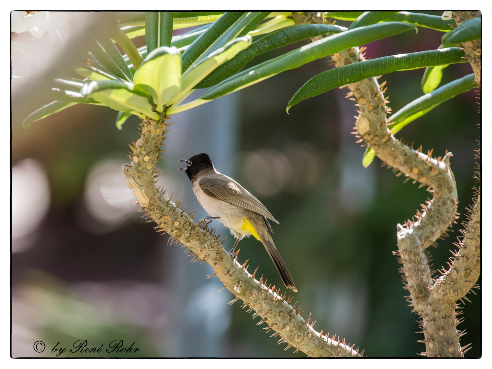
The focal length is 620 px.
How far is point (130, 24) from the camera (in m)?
0.68
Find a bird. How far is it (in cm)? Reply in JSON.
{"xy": [233, 208], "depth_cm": 78.0}
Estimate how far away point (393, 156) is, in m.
0.70
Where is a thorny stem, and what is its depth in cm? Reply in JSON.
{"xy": [425, 220], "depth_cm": 70.0}
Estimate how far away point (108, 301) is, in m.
1.15
